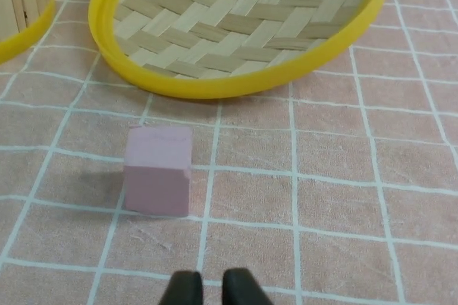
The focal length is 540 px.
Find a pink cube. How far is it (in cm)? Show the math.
Location: (160, 145)
Opposite edges: (155, 214), (159, 126)
Span in the image = √((159 - 155)² + (214 - 126)²) = 88 px
Real span ≈ 4.8 cm
Distance from the camera = focal length · real span / span in the image = 540 · 4.8 / 88 = 29.5 cm
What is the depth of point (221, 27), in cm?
42.1
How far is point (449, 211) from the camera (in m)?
0.30
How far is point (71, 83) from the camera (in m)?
0.38
